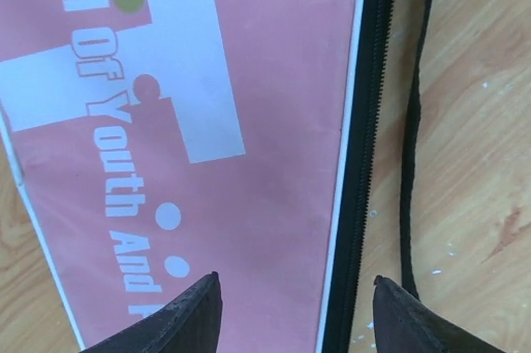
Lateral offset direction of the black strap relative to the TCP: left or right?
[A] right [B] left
A

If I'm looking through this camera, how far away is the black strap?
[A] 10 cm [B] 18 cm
B

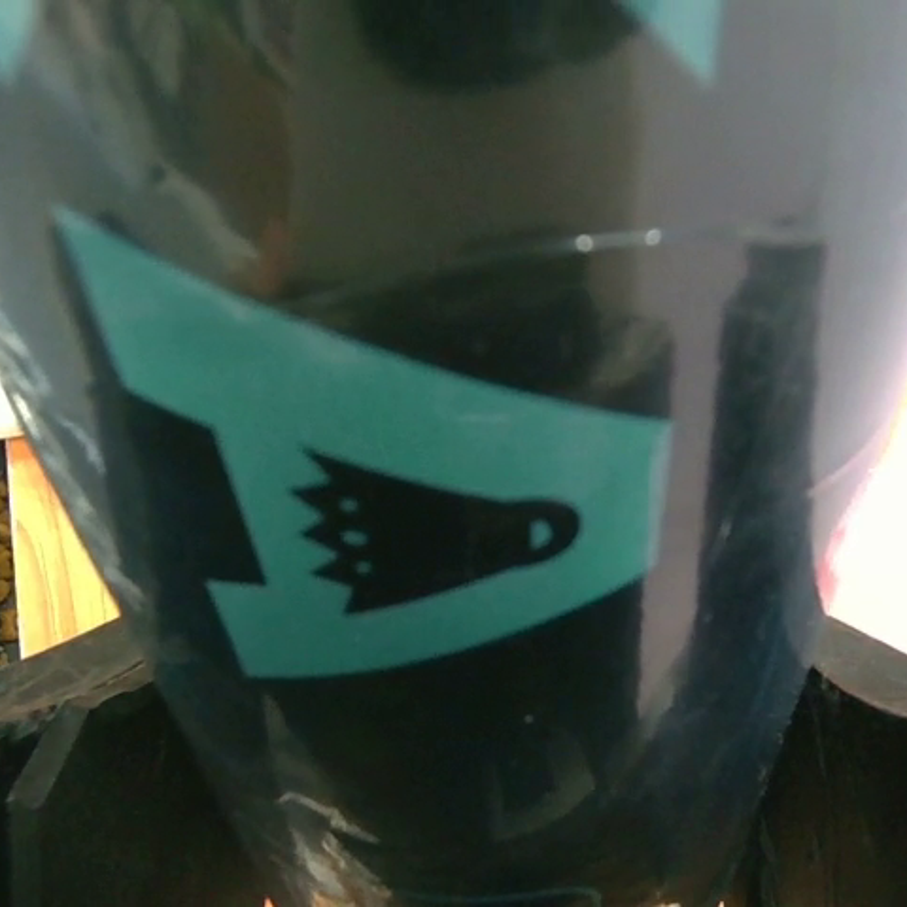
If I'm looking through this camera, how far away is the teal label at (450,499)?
5 cm.

